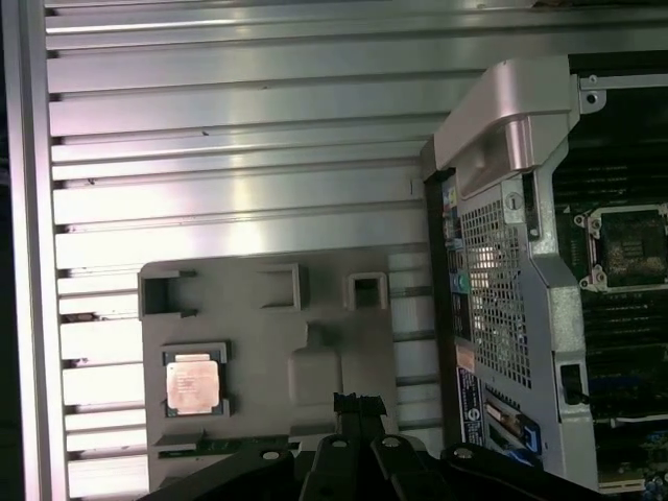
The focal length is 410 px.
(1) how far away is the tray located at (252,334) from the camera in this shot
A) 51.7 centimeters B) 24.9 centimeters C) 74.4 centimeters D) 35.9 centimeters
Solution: D
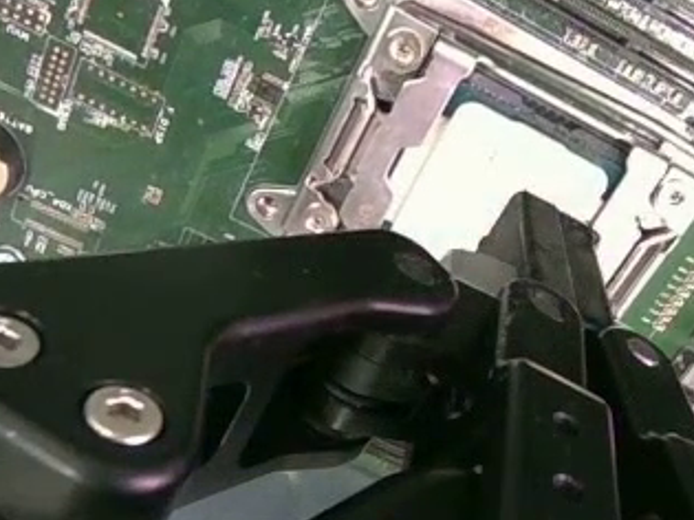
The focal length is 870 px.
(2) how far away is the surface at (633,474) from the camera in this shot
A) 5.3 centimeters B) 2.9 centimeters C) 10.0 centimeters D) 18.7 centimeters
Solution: C
